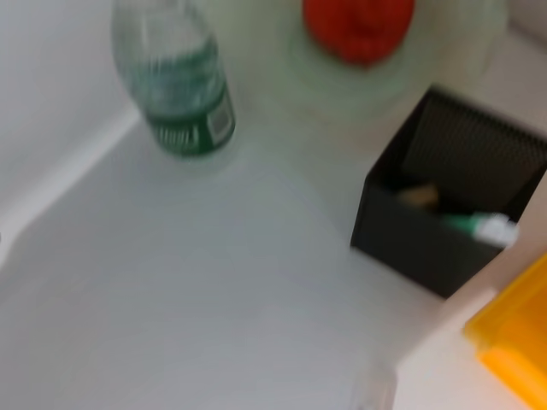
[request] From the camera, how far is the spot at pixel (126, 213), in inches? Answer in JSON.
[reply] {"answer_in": 14.6}
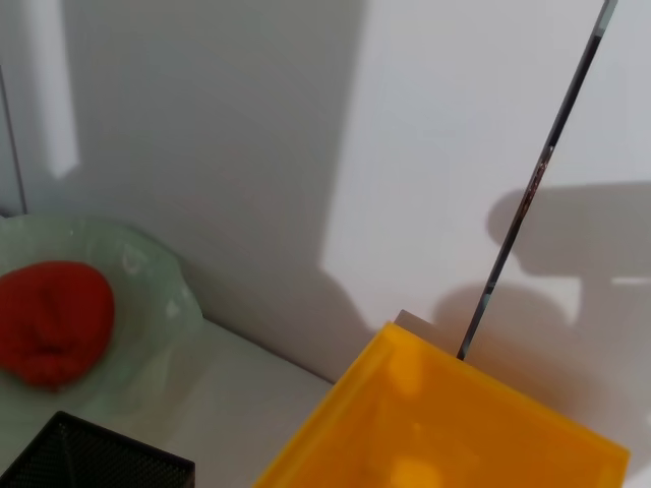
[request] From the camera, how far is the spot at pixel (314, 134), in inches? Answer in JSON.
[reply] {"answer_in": 14.6}
